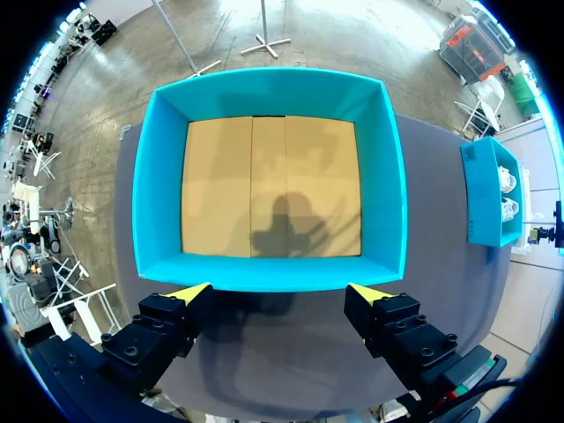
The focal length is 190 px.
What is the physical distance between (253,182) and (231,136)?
108mm

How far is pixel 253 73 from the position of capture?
212 mm

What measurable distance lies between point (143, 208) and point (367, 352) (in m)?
0.571

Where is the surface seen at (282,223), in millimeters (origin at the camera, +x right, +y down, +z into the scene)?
(4, 14, 339)

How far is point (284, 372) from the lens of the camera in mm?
344

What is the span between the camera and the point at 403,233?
8.05 inches

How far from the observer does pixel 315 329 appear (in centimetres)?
34.4

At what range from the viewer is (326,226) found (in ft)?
1.115

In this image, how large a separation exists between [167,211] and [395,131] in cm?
38.7

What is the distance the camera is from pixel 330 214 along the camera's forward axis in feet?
1.116

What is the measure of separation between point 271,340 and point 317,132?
1.470 feet

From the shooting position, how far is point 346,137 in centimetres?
34.0

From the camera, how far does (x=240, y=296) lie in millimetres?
342

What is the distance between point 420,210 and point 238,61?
1567mm

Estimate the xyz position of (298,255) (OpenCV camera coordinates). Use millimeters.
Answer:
(34, 72, 339)

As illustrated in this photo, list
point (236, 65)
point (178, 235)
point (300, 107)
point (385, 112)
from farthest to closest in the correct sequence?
point (236, 65) → point (178, 235) → point (300, 107) → point (385, 112)

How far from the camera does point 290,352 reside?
344 mm

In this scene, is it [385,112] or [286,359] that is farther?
[286,359]

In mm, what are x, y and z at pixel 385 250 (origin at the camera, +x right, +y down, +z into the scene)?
(160, 53, 248)

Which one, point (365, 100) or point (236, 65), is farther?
point (236, 65)

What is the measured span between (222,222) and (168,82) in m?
1.527

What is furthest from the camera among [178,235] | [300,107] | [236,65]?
[236,65]

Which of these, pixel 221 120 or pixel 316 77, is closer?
pixel 316 77
